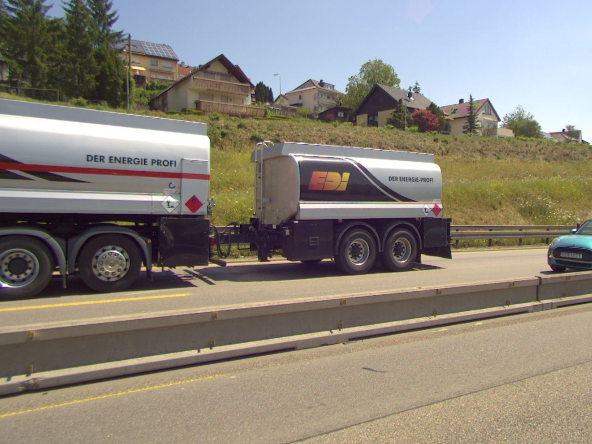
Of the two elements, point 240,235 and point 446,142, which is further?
point 446,142

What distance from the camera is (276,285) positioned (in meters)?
8.31

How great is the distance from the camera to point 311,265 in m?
11.2

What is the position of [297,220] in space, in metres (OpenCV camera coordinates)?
(0.05, -0.04, 10.28)

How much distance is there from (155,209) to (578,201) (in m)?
33.0

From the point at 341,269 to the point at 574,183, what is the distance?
104 feet

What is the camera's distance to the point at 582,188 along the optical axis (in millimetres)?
33577

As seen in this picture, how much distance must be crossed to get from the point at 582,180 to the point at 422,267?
30764mm

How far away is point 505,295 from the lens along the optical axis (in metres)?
6.46

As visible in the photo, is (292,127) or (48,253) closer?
(48,253)

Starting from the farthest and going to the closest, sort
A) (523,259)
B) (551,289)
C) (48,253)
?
(523,259), (48,253), (551,289)

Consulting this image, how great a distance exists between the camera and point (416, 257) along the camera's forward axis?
11.1m

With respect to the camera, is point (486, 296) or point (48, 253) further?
point (48, 253)

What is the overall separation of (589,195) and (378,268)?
31.1m

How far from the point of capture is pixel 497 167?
144 ft

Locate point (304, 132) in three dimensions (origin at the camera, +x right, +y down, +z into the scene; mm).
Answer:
(875, -8678, 44367)

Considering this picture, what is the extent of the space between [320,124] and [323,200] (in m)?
37.9

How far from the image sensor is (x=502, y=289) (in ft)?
21.4

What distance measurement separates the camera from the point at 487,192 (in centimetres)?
2699

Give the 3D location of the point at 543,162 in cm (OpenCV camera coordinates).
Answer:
(3017, -692, 5198)

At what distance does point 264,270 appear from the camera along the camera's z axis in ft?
32.7

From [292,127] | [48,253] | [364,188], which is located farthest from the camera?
[292,127]

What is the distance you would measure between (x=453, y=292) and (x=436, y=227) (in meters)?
5.90
